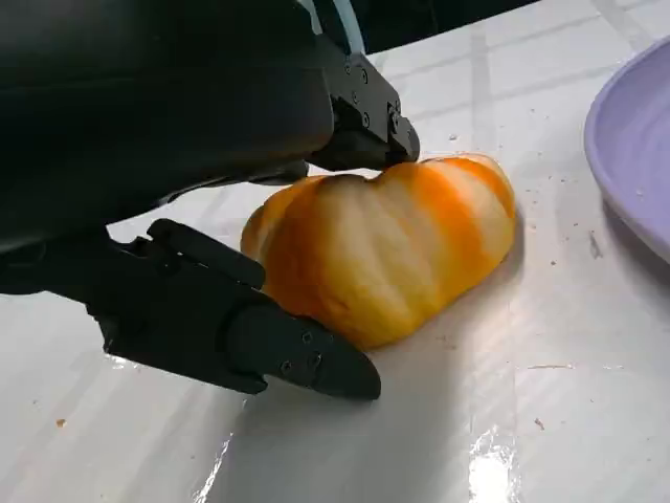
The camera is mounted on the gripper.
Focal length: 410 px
How far is pixel (463,299) from where the picture was taken (cm)?
=> 14.6cm
I'm trying to figure out how much farther back pixel (424,52) is than pixel (627,249). Any idea (cm)?
=> 23.4cm
Looking at this photo, what's the depth of the roll @ (387,245) (cm)? Write "NOT_FOUND" for anything that's not in the picture.
=> 12.9cm
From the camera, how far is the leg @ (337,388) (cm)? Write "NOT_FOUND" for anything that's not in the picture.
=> NOT_FOUND
